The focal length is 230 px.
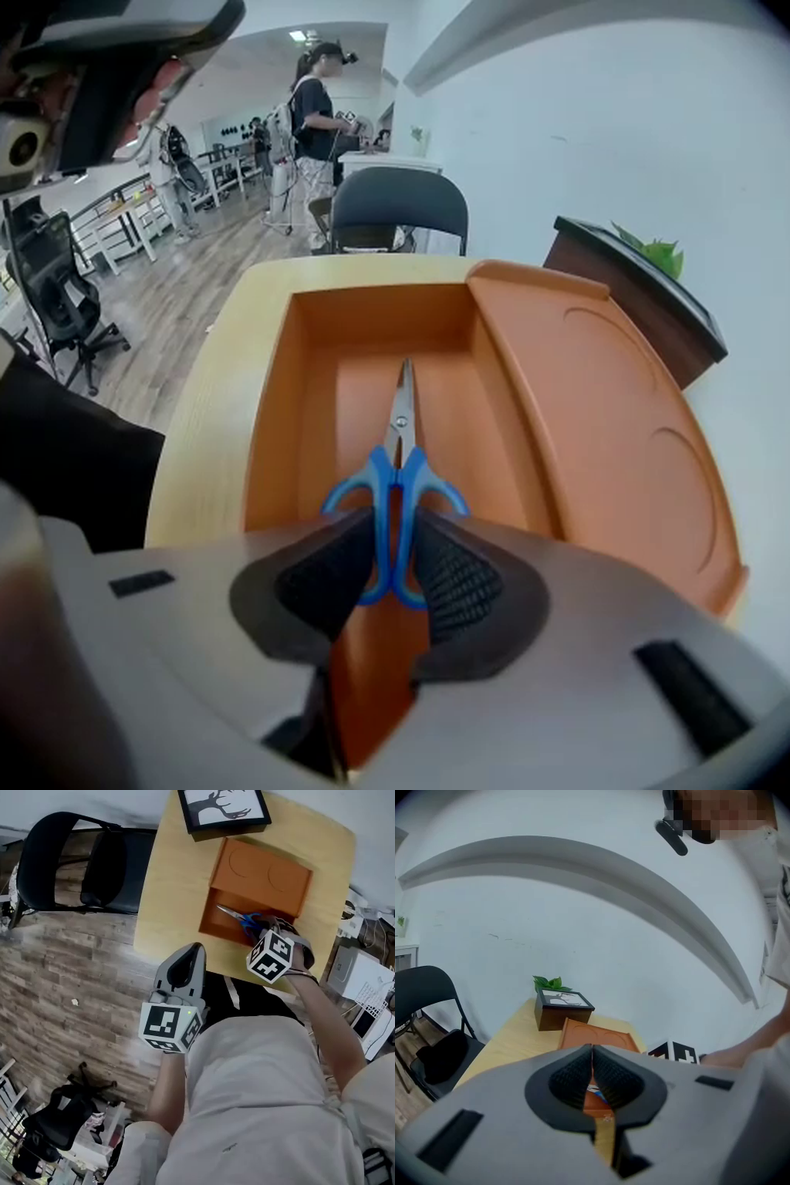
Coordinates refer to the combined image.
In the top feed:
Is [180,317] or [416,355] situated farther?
[180,317]

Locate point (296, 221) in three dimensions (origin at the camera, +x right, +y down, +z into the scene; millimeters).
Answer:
(-1086, -1932, 2126)

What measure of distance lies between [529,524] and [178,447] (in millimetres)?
255

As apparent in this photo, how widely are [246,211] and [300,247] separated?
6.459 feet

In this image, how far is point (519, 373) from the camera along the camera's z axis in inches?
4.37

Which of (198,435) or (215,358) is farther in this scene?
(215,358)

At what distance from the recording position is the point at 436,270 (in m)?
0.304

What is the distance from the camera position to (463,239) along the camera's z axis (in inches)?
28.00

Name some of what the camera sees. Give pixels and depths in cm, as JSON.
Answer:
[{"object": "orange container", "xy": [279, 417], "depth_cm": 12.0}]

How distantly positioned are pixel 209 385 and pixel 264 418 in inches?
4.97

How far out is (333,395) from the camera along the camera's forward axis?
169 millimetres

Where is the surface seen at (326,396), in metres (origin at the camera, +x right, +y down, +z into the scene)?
(-0.051, 0.002, 0.168)

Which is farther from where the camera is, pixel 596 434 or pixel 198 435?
pixel 198 435

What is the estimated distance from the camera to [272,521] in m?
0.101

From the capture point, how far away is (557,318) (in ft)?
0.452

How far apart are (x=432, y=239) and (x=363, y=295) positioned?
1.709 m

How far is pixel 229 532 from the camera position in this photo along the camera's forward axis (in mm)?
114

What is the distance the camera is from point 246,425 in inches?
6.15
